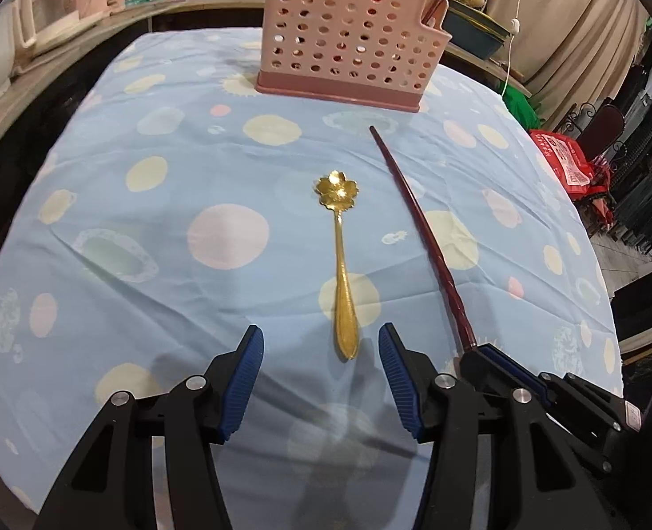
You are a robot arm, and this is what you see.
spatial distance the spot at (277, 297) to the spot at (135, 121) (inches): 8.6
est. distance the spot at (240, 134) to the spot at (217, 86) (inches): 3.9
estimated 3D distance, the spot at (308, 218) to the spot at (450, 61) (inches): 31.6
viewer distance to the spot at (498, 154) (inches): 10.7
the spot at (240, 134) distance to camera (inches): 7.6
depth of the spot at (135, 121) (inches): 7.2
